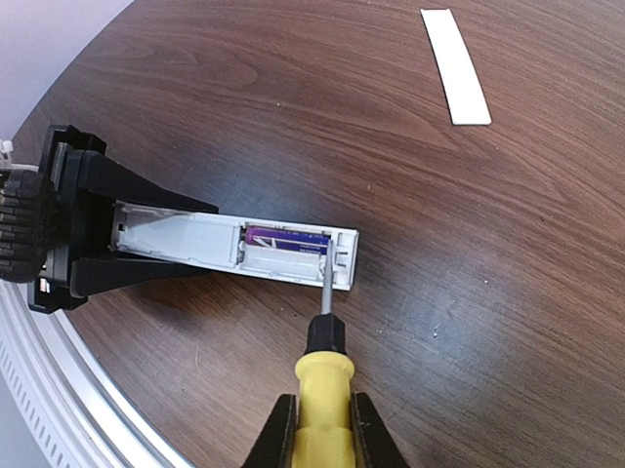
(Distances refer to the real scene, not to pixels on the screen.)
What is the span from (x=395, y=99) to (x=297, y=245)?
0.468ft

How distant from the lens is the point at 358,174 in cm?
21.3

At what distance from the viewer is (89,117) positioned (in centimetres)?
32.1

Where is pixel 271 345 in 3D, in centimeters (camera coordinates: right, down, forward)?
(-2.6, 6.6, 18.5)

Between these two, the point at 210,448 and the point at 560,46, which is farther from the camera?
the point at 560,46

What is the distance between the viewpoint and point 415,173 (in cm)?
20.5

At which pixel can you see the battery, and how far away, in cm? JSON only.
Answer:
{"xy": [285, 237], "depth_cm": 16.1}

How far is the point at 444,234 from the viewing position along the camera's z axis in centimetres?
18.7

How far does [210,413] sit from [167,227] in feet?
0.381

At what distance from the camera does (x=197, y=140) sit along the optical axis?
256 millimetres

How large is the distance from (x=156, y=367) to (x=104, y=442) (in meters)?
0.086

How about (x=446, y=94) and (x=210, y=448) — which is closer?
(x=210, y=448)

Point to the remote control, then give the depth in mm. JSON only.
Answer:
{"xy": [187, 237], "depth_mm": 168}

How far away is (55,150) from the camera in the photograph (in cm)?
13.3

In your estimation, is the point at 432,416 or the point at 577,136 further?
the point at 577,136

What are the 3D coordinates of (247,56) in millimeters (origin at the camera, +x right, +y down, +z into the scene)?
(-67, -171, 286)

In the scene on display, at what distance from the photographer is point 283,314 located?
19.0 cm

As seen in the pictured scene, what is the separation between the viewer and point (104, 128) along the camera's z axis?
0.302 m

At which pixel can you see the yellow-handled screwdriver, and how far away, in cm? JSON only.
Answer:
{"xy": [322, 385], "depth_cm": 8.7}

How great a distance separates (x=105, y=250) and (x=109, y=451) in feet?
0.504
